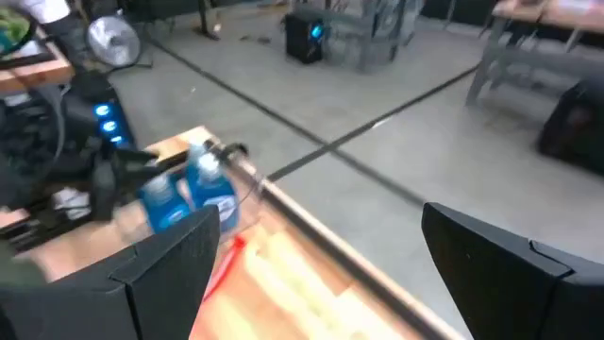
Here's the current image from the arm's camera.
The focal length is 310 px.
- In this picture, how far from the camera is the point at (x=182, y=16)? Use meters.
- 4.829 m
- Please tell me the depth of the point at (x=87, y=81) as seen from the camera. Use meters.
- 1.986 m
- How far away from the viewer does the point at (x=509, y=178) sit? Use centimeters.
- 200.3 cm
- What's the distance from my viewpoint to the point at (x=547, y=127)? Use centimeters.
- 212.1 cm
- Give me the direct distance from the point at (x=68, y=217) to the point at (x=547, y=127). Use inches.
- 105.9 in
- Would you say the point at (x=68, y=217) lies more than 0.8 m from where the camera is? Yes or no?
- no
